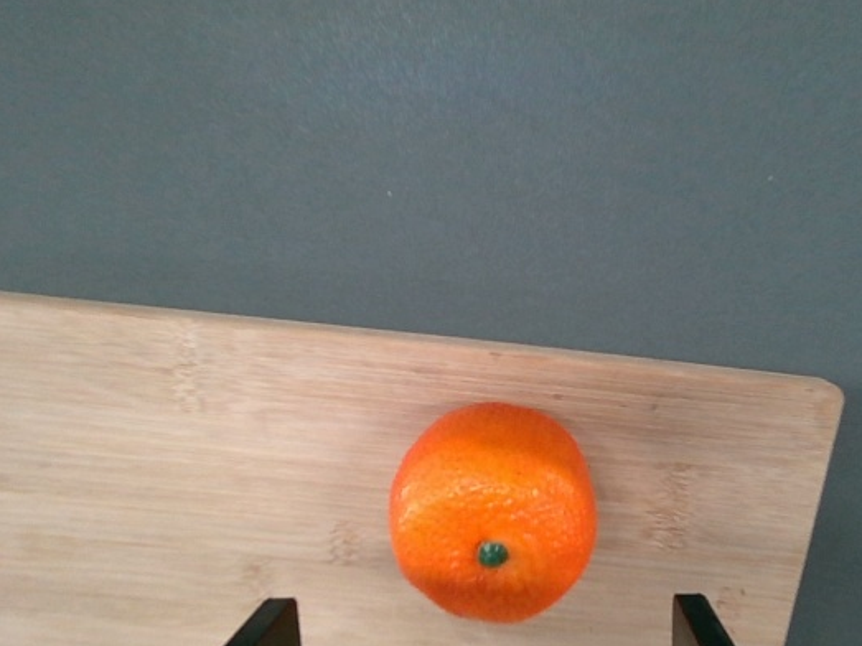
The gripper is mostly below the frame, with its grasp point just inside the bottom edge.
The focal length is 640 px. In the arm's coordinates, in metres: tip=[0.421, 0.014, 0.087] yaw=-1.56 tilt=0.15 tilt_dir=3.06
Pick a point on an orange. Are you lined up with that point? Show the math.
Orange: at (493, 508)
Going straight down, the gripper lands at: (495, 580)
Offset right in the picture ≈ 0.000 m
Offset up in the picture ≈ 0.024 m
Picture right, in the arm's axes = (cos(yaw), sin(yaw)) = (cos(-1.56), sin(-1.56)) = (0.011, -1.000)
Picture up, in the arm's axes = (-sin(yaw), cos(yaw)) = (1.000, 0.011)
Move = offset right * picture right + offset up * picture up = 0.000 * (0.011, -1.000) + 0.024 * (1.000, 0.011) = (0.024, 0.000) m
Target = tip + move = (0.421, 0.014) + (0.024, 0.000) = (0.445, 0.014) m
Distance to move = sqrt(0.024^2 + 0.000^2) = 0.024 m
Lined up (within 0.02 m)? 0.024 >= 0.02, so no
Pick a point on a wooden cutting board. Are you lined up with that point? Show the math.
Wooden cutting board: at (196, 463)
Going straight down, the gripper lands at: (495, 580)
Offset right in the picture ≈ -0.115 m
Offset up in the picture ≈ 0.020 m
Picture right, in the arm's axes = (cos(yaw), sin(yaw)) = (cos(-1.56), sin(-1.56)) = (0.011, -1.000)
Picture up, in the arm's axes = (-sin(yaw), cos(yaw)) = (1.000, 0.011)
Move = offset right * picture right + offset up * picture up = -0.115 * (0.011, -1.000) + 0.020 * (1.000, 0.011) = (0.019, 0.115) m
Target = tip + move = (0.421, 0.014) + (0.019, 0.115) = (0.440, 0.129) m
Distance to move = sqrt(0.019^2 + 0.115^2) = 0.117 m
Lined up (within 0.02 m)? 0.117 >= 0.02, so no
